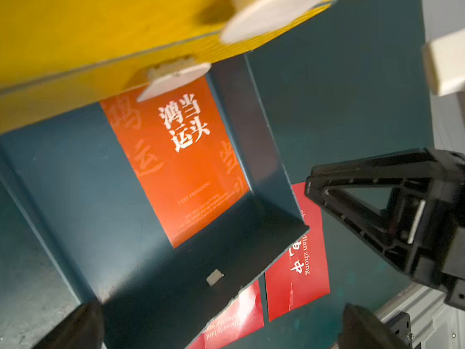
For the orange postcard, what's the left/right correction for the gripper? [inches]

left by 1.5 inches

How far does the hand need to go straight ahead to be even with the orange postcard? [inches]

roughly 6.6 inches

